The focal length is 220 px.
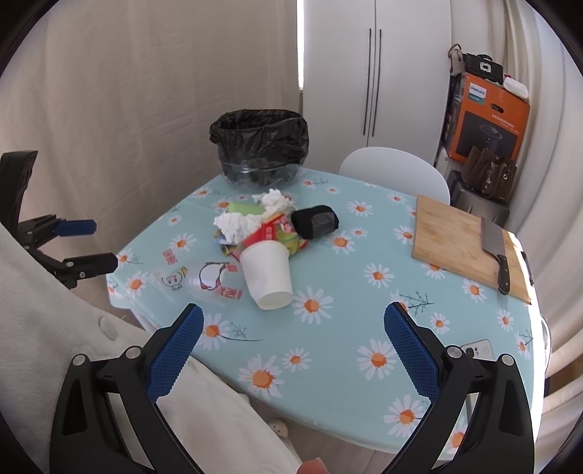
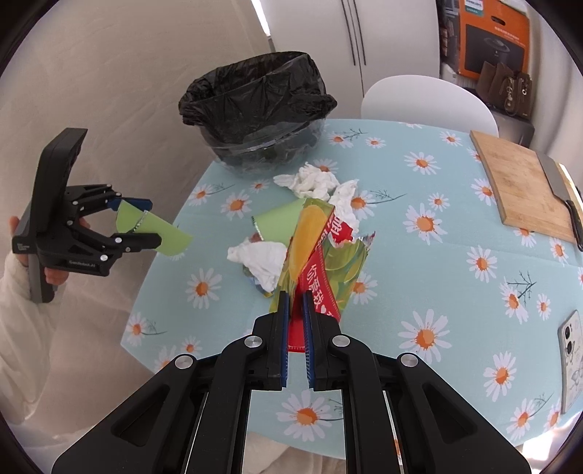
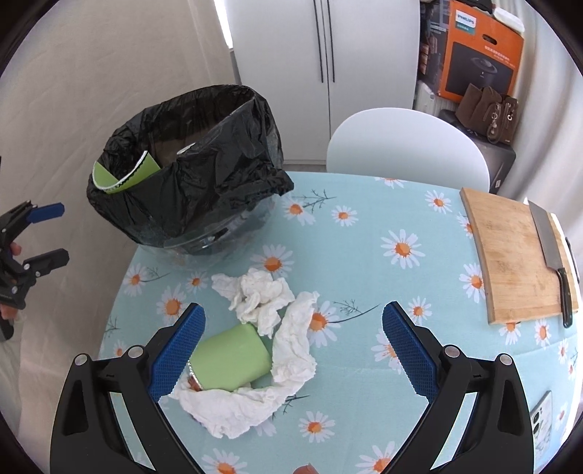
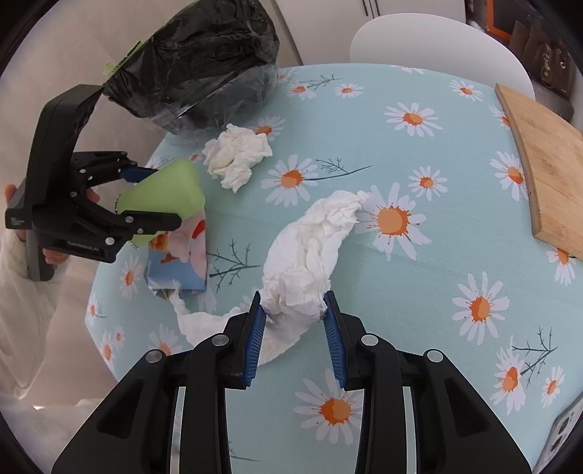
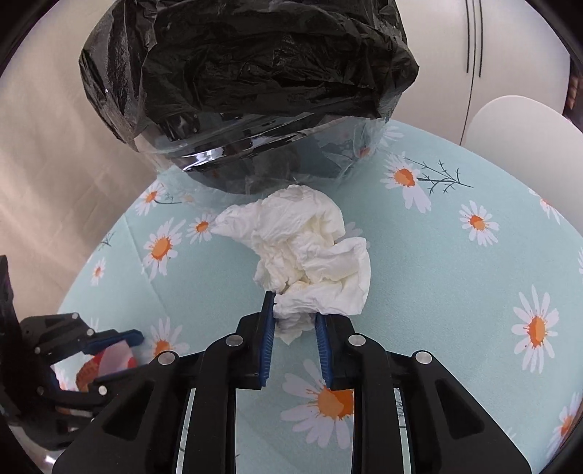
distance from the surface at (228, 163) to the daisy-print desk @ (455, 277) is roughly 163 mm
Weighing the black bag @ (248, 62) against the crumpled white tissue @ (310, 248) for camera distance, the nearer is the black bag.
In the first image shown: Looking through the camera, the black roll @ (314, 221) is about 418 mm away.
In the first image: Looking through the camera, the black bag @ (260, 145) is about 466 mm away.
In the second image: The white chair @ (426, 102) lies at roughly 415 mm from the camera.
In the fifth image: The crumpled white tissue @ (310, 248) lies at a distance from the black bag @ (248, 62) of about 84 mm.
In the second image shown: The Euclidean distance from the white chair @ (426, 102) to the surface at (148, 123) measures 754 mm.
